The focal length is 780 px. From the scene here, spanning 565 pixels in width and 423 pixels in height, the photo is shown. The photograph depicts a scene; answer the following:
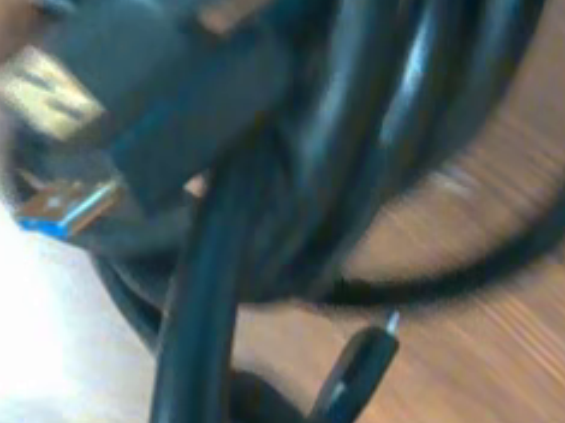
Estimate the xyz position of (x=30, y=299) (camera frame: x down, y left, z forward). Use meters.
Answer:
(0.040, 0.115, 0.341)

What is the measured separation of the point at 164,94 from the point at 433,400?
0.205 metres

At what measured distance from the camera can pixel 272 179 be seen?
3.95 inches

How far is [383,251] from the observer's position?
0.304 metres

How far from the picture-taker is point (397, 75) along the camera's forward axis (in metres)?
0.098

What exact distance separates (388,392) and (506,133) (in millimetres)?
109

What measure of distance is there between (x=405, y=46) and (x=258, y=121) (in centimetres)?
2.0

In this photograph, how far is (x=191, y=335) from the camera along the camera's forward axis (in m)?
0.081

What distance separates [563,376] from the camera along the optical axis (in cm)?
26.9

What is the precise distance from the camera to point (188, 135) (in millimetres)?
99

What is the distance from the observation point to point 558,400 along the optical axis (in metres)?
0.266

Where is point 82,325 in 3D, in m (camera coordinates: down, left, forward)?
(0.049, 0.086, 0.327)

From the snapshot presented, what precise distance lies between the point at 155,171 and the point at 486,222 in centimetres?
21.8

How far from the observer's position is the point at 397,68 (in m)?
0.097

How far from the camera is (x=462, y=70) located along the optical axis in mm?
100

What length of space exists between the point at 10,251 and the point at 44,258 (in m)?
0.021

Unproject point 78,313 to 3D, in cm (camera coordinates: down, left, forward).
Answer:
(4.4, 8.9, 33.0)
